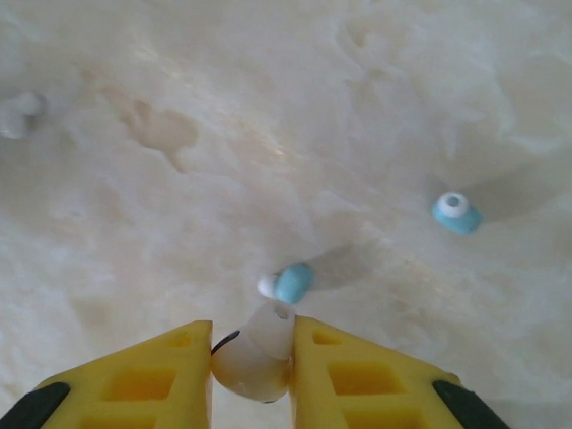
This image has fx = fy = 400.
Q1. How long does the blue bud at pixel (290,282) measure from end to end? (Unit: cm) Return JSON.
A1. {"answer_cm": 2.7}

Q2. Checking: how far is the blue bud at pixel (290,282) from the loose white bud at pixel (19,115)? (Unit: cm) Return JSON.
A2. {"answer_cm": 17.1}

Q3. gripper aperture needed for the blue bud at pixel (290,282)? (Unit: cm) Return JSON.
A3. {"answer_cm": 1.7}

